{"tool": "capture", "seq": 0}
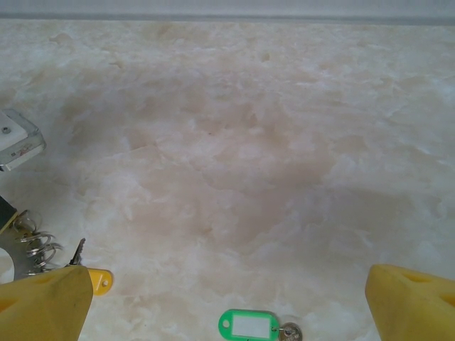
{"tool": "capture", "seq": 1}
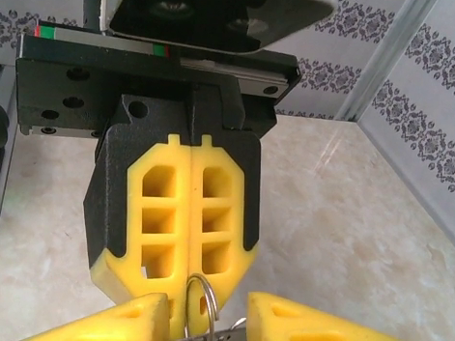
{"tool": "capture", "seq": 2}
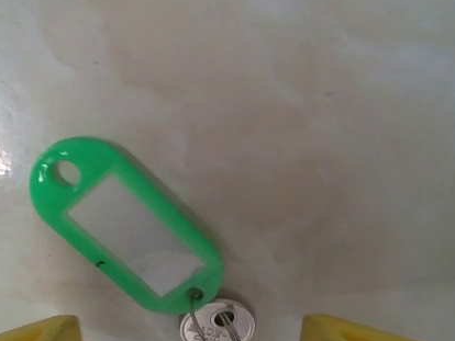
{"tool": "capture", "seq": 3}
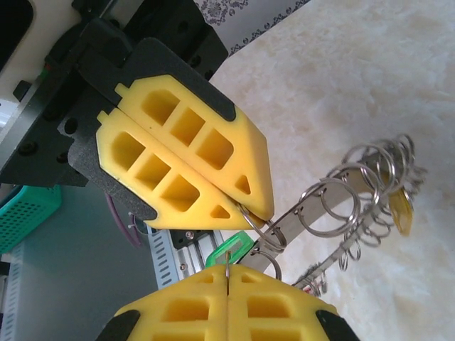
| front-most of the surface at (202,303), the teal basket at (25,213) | surface at (202,303) |
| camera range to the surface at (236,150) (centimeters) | 9.4 |
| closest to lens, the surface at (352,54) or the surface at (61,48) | surface at (61,48) |
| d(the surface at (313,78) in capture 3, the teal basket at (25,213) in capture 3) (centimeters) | 63.8 |
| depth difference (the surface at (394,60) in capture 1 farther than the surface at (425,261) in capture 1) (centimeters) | 23.7 |
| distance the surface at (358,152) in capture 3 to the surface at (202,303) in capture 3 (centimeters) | 37.7 |
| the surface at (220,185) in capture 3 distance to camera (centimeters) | 9.5 |
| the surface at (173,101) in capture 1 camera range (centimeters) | 12.2 |
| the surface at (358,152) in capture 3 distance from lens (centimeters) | 39.0 |
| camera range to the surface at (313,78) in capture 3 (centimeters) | 48.4 |
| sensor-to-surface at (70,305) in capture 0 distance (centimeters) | 8.3 |
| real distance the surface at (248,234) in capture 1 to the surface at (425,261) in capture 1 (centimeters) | 59.5 |
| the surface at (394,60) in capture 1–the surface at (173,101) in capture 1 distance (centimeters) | 86.0 |
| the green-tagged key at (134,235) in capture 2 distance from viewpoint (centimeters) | 9.3 |
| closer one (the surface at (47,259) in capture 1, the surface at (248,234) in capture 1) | surface at (248,234) in capture 1 |
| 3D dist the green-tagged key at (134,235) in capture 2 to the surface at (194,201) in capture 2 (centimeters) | 1.5 |
